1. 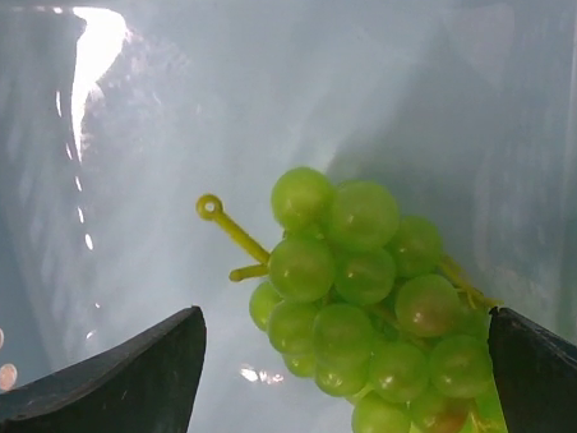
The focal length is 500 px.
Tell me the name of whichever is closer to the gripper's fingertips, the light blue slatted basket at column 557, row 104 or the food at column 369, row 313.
the food
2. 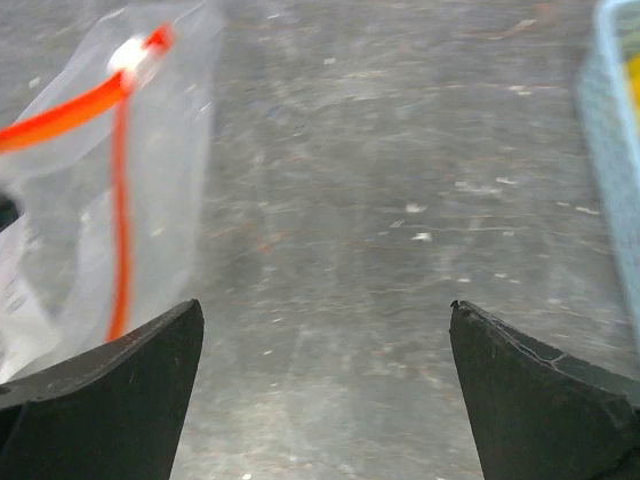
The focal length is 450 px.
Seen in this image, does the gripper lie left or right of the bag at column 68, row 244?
right
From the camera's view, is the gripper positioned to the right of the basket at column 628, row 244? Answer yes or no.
no
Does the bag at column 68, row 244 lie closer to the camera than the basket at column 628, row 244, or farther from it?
farther
